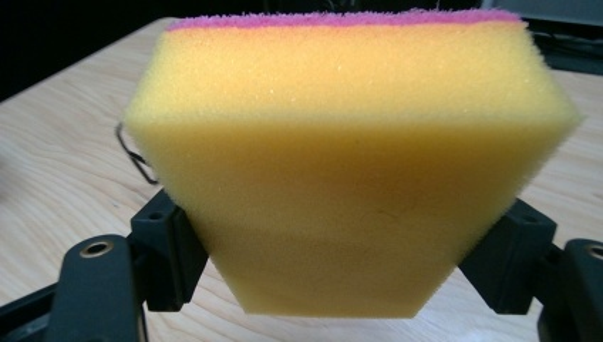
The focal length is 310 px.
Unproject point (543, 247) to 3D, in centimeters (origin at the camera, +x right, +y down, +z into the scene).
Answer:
(5.2, 1.6, 6.6)

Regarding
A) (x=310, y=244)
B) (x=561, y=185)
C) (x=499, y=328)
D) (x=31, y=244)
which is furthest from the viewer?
(x=31, y=244)

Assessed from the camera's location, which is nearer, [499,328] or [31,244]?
[499,328]

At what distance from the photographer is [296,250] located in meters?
0.069

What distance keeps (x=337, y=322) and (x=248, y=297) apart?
4.42 inches

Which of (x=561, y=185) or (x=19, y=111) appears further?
(x=19, y=111)

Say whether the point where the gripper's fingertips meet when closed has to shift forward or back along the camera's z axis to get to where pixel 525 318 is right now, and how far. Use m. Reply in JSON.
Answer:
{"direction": "forward", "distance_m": 0.065}

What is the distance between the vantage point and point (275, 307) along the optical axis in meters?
0.105

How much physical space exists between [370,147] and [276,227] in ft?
0.092

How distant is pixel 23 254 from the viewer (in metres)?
0.259

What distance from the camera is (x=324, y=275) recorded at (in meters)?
0.080

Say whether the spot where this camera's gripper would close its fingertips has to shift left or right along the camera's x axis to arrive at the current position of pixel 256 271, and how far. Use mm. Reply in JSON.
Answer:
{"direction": "left", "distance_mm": 20}

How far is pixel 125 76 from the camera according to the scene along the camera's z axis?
45.7 cm

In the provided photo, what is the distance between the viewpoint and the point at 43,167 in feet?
1.099

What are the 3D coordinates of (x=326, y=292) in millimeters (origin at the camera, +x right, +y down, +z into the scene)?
(7, 35, 89)

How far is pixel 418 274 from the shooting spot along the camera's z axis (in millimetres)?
75

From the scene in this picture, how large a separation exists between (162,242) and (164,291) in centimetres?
1.3

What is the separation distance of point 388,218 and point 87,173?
353mm

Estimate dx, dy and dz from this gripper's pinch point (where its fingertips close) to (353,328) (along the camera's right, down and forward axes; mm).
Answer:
(23, 88, 73)

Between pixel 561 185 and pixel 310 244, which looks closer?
pixel 310 244

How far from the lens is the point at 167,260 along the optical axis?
0.066 m

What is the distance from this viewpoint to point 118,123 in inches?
14.72

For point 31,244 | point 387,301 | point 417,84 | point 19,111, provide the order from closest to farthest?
point 417,84 < point 387,301 < point 31,244 < point 19,111

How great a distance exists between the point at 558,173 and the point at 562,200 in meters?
0.028

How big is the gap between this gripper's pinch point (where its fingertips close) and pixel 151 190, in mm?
229

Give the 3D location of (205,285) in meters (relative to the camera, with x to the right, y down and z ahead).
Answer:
(-0.067, 0.081, 0.216)
